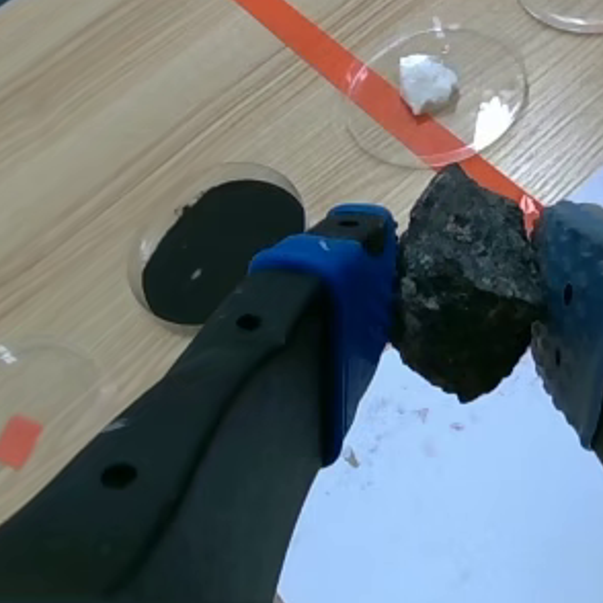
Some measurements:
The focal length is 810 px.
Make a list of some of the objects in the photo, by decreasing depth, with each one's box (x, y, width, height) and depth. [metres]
- clear petri dish: [343, 18, 184, 150]; 0.398 m
- white rock: [400, 53, 57, 62]; 0.394 m
- clear petri dish: [127, 162, 179, 170]; 0.387 m

